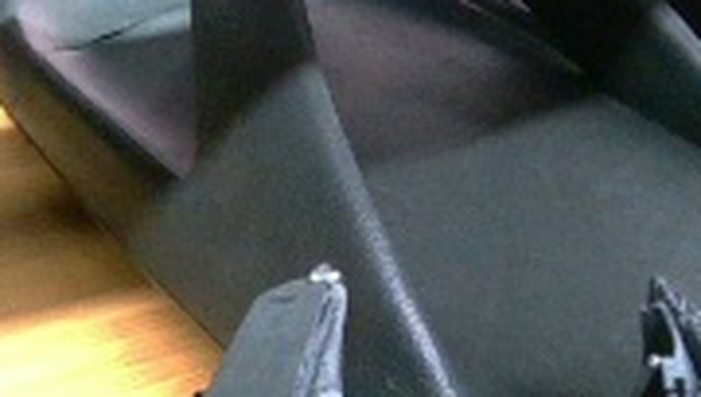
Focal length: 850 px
In this image, the depth of the spot at (29, 297) is roughly 6.5 inches.
In this image, the depth of the spot at (590, 262) is roughly 6.5 inches.
In this image, the depth of the spot at (453, 235) is roughly 6.7 inches.
In this image, the depth of the spot at (336, 196) is roughly 4.9 inches.
In this image, the depth of the spot at (220, 289) is roughly 5.6 inches.
